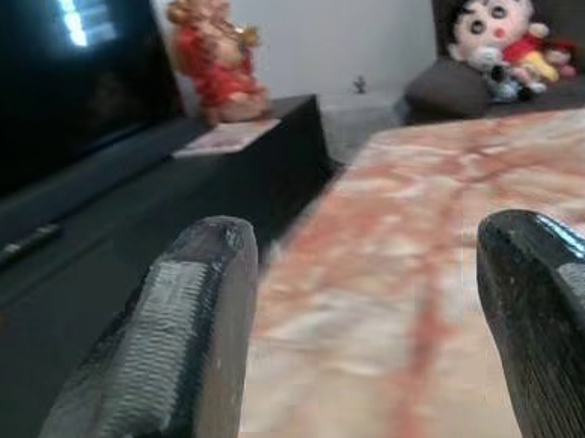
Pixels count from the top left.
Question: distance from camera to point (211, 270)? Give it in cm.
Answer: 7.2 centimetres

Question: Would point (563, 316) be farther from the viewpoint than point (454, 321)?
Answer: no

Question: What's the camera's distance to point (545, 265)? Give it in cm.
Answer: 7.4 centimetres

Question: What's the depth to point (321, 384)? Give it in cm.
Answer: 36.9 centimetres

Question: Distance of point (454, 321) relative to point (561, 261)? Give it in cm.
Answer: 33.7 centimetres

Question: how far apart point (211, 270) and point (321, 384)
Give it in cm.
Answer: 31.2 centimetres

Question: Give an estimate of the distance between point (195, 325) and point (563, 316). Give it in cm.
Answer: 4.0 centimetres

